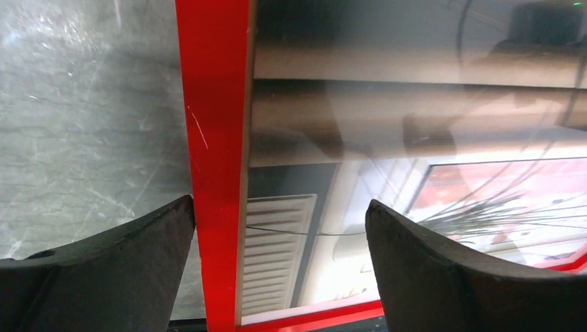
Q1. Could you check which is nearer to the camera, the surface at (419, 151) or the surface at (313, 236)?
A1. That would be the surface at (419, 151).

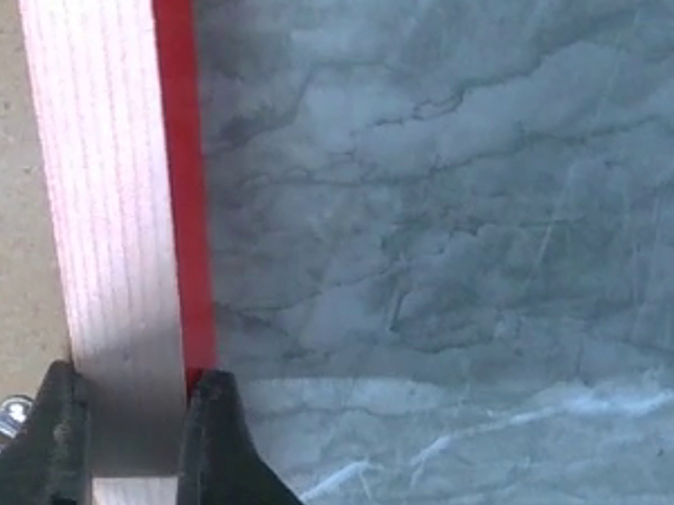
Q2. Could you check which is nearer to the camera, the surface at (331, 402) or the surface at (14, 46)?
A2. That would be the surface at (14, 46).

